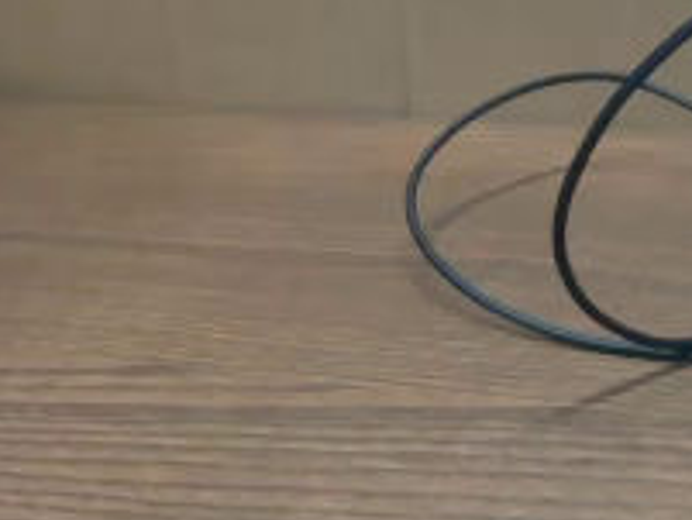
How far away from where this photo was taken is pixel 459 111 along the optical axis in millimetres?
642

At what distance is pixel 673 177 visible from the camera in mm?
551

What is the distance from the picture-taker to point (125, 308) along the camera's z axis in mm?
494

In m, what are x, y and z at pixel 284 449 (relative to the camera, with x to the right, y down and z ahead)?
(-0.021, 0.065, 0.401)

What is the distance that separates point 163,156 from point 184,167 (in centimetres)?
1.9

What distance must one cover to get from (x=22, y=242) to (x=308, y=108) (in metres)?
0.195

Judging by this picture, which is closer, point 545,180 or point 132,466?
point 132,466

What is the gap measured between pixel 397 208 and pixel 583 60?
0.144m

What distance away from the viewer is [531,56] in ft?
2.004

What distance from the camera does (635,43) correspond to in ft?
1.929

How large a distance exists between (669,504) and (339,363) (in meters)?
0.141

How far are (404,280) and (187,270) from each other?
0.100 meters

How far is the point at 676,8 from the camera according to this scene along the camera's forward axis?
22.50 inches

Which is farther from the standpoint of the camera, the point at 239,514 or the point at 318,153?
the point at 318,153

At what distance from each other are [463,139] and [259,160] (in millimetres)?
112

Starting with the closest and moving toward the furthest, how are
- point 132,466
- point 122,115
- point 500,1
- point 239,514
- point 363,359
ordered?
point 239,514, point 132,466, point 363,359, point 500,1, point 122,115

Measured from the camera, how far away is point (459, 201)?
0.549m

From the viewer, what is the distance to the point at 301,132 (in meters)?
0.639

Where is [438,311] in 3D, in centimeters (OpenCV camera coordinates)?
(3.9, 2.1, 46.8)

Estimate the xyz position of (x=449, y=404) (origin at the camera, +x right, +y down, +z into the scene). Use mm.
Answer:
(38, 52, 414)

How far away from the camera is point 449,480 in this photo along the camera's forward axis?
14.94 inches

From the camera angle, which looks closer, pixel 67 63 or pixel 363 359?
pixel 363 359

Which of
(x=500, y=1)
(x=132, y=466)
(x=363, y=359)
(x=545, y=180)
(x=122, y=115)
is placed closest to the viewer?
(x=132, y=466)
